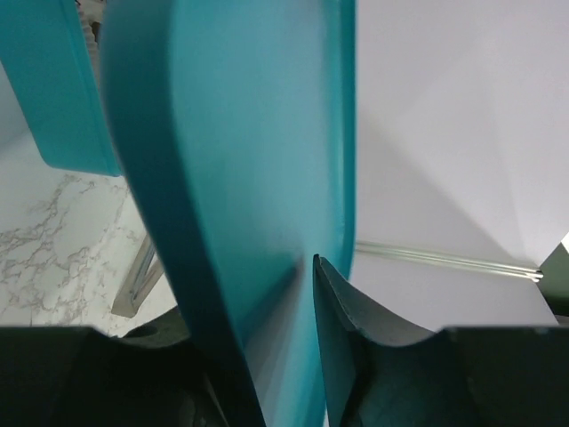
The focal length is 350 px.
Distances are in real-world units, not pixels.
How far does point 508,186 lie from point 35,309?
926mm

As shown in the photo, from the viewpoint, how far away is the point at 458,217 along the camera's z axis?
0.895 meters

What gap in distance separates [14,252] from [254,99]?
25.9cm

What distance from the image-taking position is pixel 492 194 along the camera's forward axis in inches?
33.00

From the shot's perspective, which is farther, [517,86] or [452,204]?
[452,204]

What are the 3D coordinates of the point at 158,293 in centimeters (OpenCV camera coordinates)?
(-20.7, 13.2, 58.0)

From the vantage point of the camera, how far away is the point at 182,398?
0.202 feet

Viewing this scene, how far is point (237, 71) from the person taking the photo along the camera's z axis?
82 mm

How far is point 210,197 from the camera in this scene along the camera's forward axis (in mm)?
69

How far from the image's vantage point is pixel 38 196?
0.892ft

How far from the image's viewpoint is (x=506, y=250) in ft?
3.106

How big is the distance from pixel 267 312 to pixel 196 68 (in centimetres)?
6.9

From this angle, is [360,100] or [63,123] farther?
[360,100]

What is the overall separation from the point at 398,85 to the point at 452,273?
557 mm

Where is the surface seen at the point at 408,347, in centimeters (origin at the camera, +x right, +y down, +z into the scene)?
(1.6, 1.7, 4.3)

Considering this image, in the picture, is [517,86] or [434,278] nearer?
[517,86]

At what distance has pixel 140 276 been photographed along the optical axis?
0.470 m

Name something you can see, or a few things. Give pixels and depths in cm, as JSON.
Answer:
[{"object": "lid", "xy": [249, 178], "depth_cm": 8.9}]
